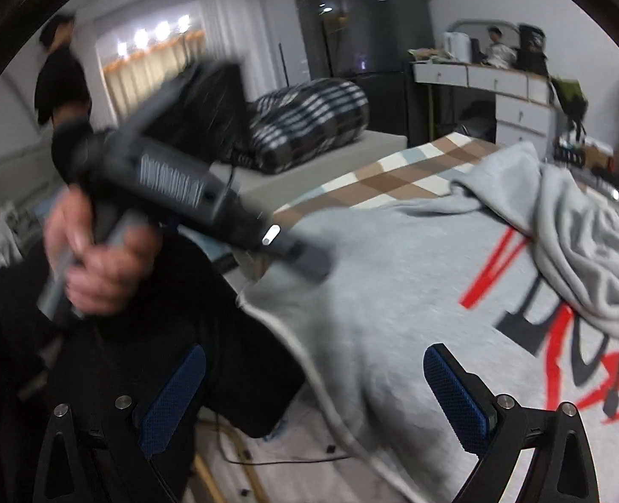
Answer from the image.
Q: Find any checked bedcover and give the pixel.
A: (376, 173)
